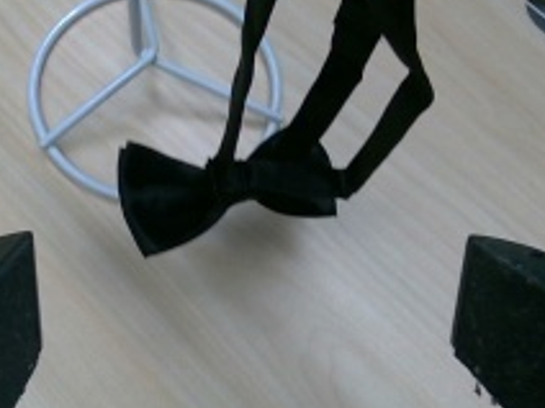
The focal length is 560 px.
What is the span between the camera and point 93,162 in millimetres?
281

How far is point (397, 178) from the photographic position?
1.011ft

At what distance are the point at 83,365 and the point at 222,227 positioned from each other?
95 millimetres

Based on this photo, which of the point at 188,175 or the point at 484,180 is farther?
the point at 484,180

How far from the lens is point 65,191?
0.895ft

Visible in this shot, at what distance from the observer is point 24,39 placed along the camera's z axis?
29.9 cm

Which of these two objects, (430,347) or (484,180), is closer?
(430,347)

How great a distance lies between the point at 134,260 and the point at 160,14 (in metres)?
0.147

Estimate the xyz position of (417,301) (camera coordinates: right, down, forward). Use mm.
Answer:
(70, 49, 286)

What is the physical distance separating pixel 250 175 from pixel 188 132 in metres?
0.093

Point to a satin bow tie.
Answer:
[219,191]

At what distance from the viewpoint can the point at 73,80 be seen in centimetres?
29.6

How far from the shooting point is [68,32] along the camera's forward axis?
30.6 cm

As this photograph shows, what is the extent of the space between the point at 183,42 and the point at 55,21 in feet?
0.242

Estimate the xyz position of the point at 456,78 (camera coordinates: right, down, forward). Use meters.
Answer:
(0.102, -0.071, 0.337)

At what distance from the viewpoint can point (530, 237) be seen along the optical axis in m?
0.310

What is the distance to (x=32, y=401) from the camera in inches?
9.26
